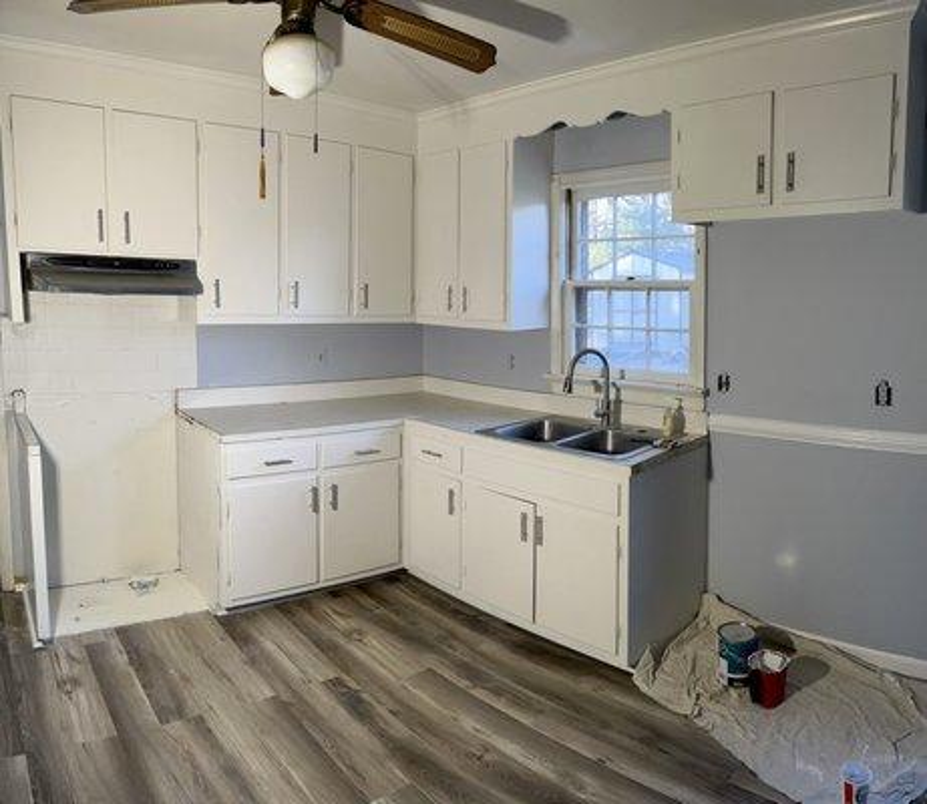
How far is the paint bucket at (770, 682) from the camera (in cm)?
285.2
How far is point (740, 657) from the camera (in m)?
2.96
